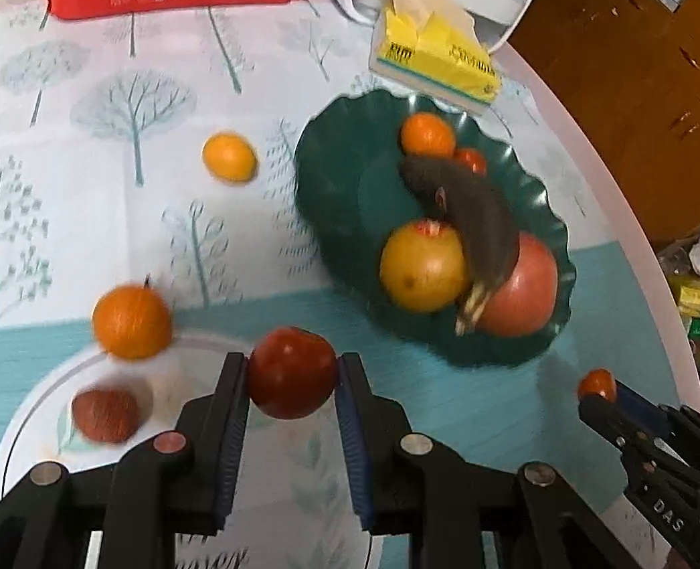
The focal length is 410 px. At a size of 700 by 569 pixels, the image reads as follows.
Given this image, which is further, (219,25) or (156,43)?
(219,25)

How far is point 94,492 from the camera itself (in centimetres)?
6.3

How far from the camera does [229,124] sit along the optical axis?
28.1 cm

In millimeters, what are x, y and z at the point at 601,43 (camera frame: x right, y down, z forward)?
(1220, -1059, 1402)

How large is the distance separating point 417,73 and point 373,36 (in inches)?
3.46

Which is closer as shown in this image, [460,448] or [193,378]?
[193,378]

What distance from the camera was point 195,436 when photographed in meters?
0.082

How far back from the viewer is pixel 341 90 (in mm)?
348

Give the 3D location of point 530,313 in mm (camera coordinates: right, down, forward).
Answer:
(110, 18, 234)

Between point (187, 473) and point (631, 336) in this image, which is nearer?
point (187, 473)

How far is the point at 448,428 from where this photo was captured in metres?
0.238

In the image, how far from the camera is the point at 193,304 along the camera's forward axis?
0.213 meters

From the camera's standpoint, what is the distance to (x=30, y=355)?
164 millimetres

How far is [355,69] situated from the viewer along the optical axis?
37.4 cm

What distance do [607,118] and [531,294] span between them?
1851 mm

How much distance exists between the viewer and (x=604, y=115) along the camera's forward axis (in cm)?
152.1

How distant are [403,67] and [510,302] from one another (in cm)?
26.9

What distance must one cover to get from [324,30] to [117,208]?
0.317 meters

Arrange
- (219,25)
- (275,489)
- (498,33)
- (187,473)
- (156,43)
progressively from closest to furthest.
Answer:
1. (187,473)
2. (275,489)
3. (156,43)
4. (219,25)
5. (498,33)

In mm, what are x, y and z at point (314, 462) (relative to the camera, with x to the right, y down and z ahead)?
(-16, 93, 201)

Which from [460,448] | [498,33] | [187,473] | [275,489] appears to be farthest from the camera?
[498,33]

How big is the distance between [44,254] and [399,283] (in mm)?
207

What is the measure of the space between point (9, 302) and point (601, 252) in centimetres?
52.0
